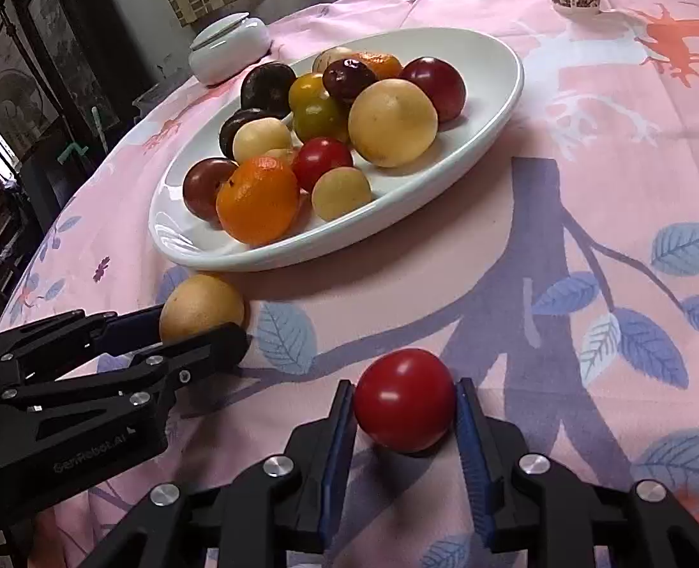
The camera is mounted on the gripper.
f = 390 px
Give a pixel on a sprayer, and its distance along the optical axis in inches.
no sprayer in view
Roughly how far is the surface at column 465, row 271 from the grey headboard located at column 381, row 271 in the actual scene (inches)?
grey headboard not visible
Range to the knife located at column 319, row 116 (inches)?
no knife in this image
Locate a small red fruit and estimate the distance from the camera (inches).
column 405, row 399, 4.2 inches
